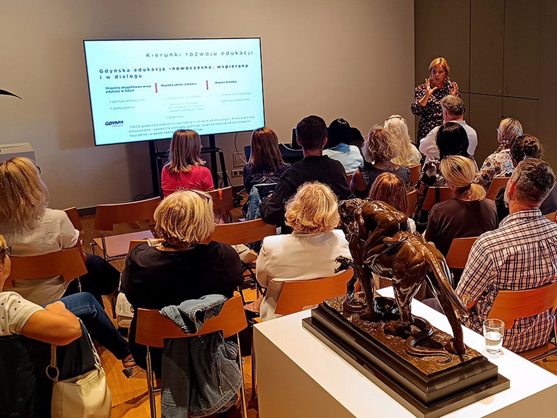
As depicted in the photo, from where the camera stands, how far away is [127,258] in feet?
9.51

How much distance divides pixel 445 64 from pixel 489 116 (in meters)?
1.32

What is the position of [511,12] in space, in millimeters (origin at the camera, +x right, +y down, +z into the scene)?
(2603, -2198, 6957)

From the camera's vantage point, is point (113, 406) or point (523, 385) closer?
point (523, 385)

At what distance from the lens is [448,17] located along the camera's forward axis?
8034 millimetres

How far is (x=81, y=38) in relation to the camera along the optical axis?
23.1 feet

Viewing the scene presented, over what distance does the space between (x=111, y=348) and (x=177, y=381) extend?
65cm

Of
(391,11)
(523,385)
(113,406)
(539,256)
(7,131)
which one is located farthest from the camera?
(391,11)

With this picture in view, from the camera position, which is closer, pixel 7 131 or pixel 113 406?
pixel 113 406

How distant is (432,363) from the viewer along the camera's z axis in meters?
1.62

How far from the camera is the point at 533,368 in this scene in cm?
177

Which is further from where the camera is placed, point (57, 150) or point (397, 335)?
point (57, 150)

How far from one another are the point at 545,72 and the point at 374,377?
588 centimetres

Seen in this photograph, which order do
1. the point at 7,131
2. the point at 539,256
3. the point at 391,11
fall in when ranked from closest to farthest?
the point at 539,256, the point at 7,131, the point at 391,11

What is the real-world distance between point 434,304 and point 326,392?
1.45 meters

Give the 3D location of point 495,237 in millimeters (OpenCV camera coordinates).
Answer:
(927, 121, 2660)

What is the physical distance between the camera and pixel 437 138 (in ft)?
15.4

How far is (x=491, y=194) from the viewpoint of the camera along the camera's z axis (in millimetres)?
4565

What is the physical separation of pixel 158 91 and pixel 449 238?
4.71 meters

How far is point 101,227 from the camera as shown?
4.50m

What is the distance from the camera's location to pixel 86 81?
7217 millimetres

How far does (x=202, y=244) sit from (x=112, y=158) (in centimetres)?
493

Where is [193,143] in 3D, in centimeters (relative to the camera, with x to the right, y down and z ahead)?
(-67, -52, 503)
